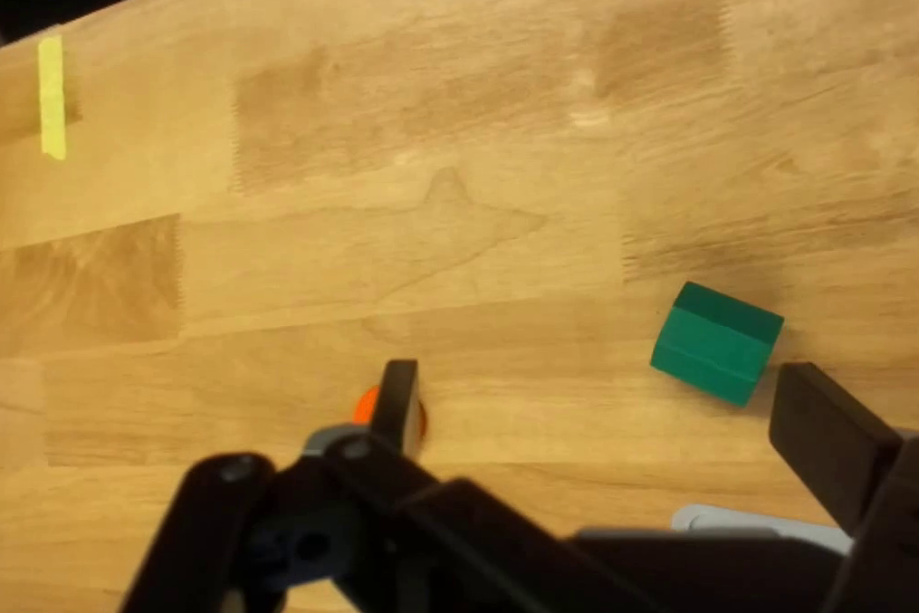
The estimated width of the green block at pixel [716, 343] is 3.9 centimeters.
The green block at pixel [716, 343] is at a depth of 24.4 centimeters.
